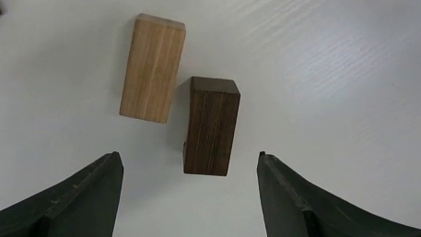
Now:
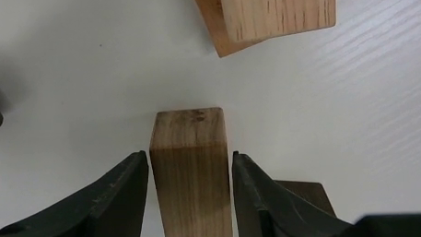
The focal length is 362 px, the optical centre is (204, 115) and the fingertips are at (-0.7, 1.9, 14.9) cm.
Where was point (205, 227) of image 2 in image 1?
[153, 94]
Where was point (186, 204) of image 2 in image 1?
[146, 69]
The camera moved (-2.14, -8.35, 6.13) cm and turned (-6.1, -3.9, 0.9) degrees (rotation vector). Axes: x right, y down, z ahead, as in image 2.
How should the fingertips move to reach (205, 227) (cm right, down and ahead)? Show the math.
In image 1: (153, 94)
Lens distortion: small
With the camera's turn undone = (153, 94) rotated by (6.1, 3.9, -0.9) degrees = (177, 56)
Disparity in y = 56 - 227 = -171 px
Pixels from centre = 56 - 115 = -59 px
Depth = (focal length * move down - pixels from centre * move ahead) / disparity = (362 * (-8.35) - (-59) * 6.13) / (-171) = (-3022.7 - (-361.67)) / (-171) = -2661.03 / (-171) = 15.6 cm
Right of the camera = (x - centre x) * depth / focal length = (205 - 204) * 15.6 / 362 = 0.0 cm
Down from the camera = (y - centre y) * depth / focal length = (227 - 115) * 15.6 / 362 = 4.8 cm
Offset = (right, down, depth) - fingertips = (0.0, 4.8, 15.6) - (-0.7, 1.9, 14.9) = (0.7, 2.9, 0.7) cm
Between the fingers? no
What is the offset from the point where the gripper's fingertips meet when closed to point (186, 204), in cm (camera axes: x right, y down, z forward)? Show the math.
In image 1: (146, 69)
Lens distortion: small
With the camera's turn undone = (146, 69) rotated by (6.1, 3.9, -0.9) degrees = (169, 30)
Disparity in y = 30 - 204 = -174 px
Pixels from centre = 30 - 115 = -85 px
Depth = (focal length * move down - pixels from centre * move ahead) / disparity = (362 * (-8.35) - (-85) * 6.13) / (-174) = (-3022.7 - (-521.05)) / (-174) = -2501.65 / (-174) = 14.4 cm
Right of the camera = (x - centre x) * depth / focal length = (186 - 204) * 14.4 / 362 = -0.7 cm
Down from the camera = (y - centre y) * depth / focal length = (204 - 115) * 14.4 / 362 = 3.5 cm
Offset = (right, down, depth) - fingertips = (-0.7, 3.5, 14.4) - (-0.7, 1.9, 14.9) = (0.0, 1.6, -0.5) cm
Between the fingers? yes
